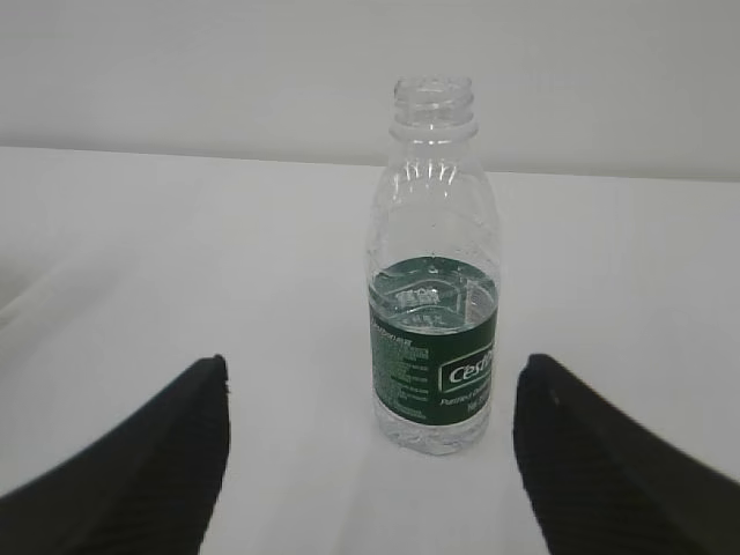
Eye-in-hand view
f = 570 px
Question: Say whether the arm needs to shift left or right to align with the bottle near (x=434, y=348).
Answer: Right.

Question: Along the approach vector, what's the offset from the TCP to the bottle near (x=434, y=348)?
Answer: 4.4in ahead.

